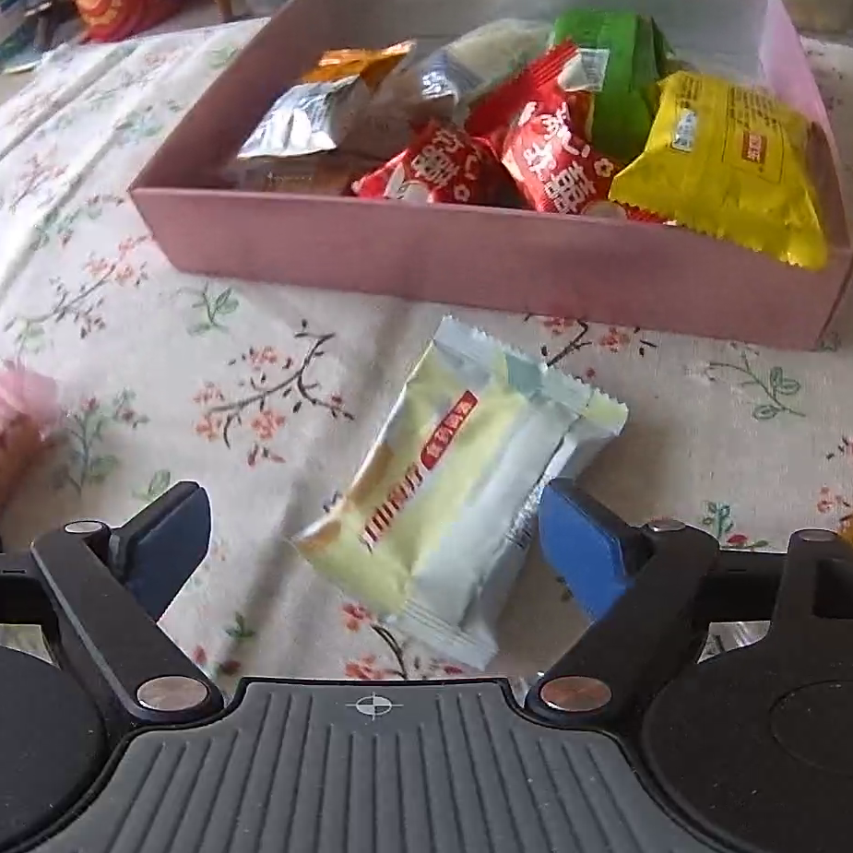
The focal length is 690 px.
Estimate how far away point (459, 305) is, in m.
0.234
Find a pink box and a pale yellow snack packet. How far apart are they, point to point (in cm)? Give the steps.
Pink box: pixel (467, 267), depth ≈ 21.7 cm
Pale yellow snack packet: pixel (457, 502), depth ≈ 17.1 cm
Difference across the image ≈ 6.4 cm
Depth difference = 21.7 - 17.1 = 4.6 cm
Straight-line distance = √(difference across the image² + depth difference²) = √(6.4² + 4.6²) = 7.9 cm
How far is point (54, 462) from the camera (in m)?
0.226
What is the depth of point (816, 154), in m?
0.201
